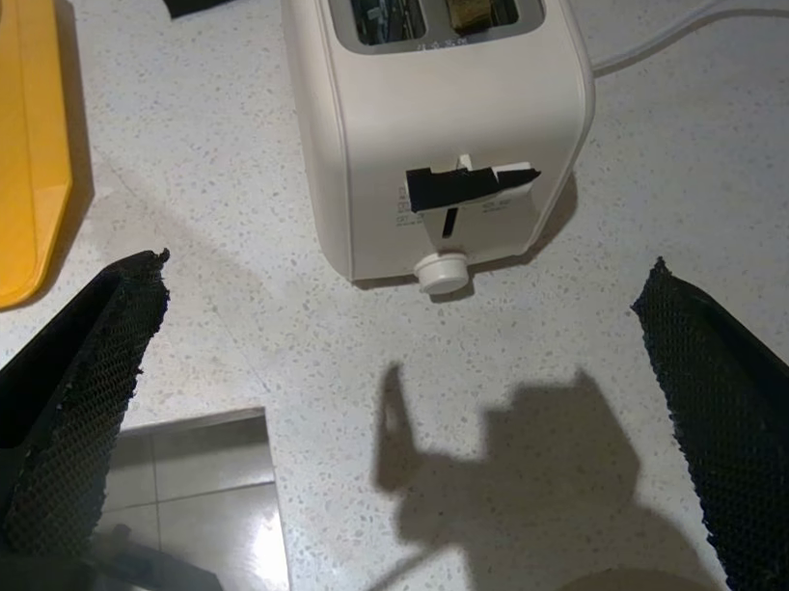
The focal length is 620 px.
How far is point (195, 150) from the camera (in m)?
0.45
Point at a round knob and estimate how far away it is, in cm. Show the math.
Location: (442, 273)
Opposite edges: (416, 278), (467, 270)
Size in pixels = sqrt((467 - 416)**2 + (278 - 270)**2) = 52 px
Real size ~ 2.9 cm
Depth = focal length * real size / size in pixels = 620 * 2.9 / 52 = 34.6 cm
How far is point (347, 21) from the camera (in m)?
0.27
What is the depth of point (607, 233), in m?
0.42
